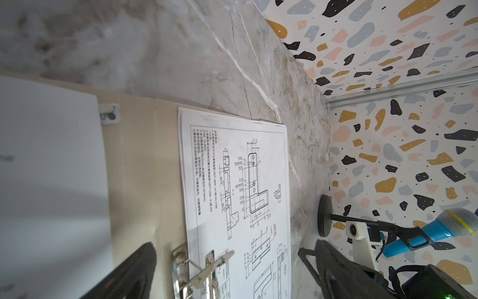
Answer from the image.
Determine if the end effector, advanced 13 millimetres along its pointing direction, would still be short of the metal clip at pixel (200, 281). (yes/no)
yes
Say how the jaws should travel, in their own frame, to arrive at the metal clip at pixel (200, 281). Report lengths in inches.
1.2 to the left, 2.9 down and 1.1 forward
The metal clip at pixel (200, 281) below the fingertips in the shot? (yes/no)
yes
